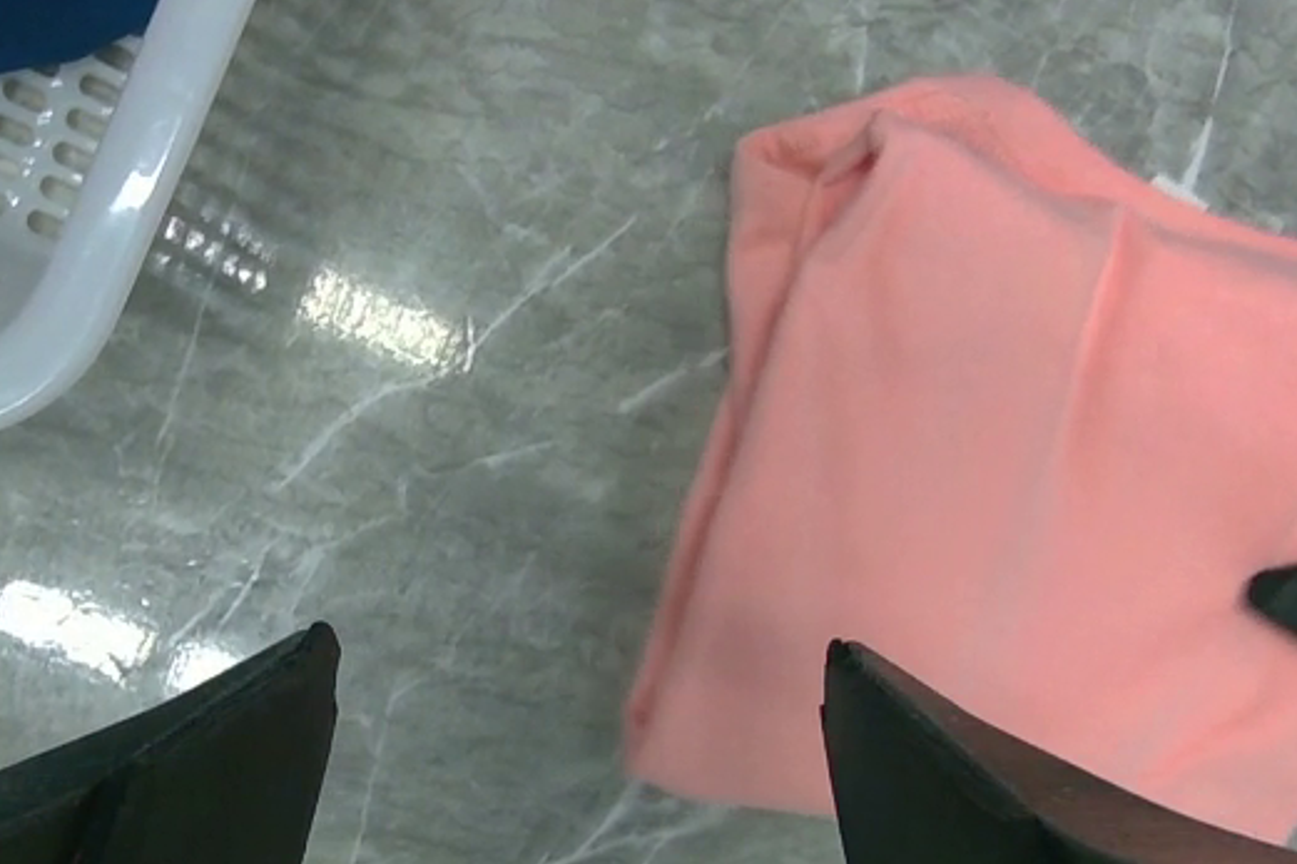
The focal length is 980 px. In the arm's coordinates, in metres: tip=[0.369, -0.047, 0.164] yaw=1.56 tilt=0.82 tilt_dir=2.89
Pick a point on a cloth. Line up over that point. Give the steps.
Cloth: pixel (1044, 399)
Where the gripper would land: (478, 556)
Error right in the image ≈ 0.170 m
Error up in the image ≈ 0.049 m
Image right, in the arm's axes = (cos(yaw), sin(yaw)) = (cos(1.56), sin(1.56)) = (0.011, 1.000)
Image up, in the arm's axes = (-sin(yaw), cos(yaw)) = (-1.000, 0.011)
Move = error right × image right + error up × image up = 0.170 × (0.011, 1.000) + 0.049 × (-1.000, 0.011) = (-0.047, 0.171) m
Target = tip + move = (0.369, -0.047) + (-0.047, 0.171) = (0.322, 0.124) m
Length of the move = √((-0.047)² + 0.171²) = 0.177 m
Lined up before the move (within 0.02 m)? 0.177 ≥ 0.02, so no
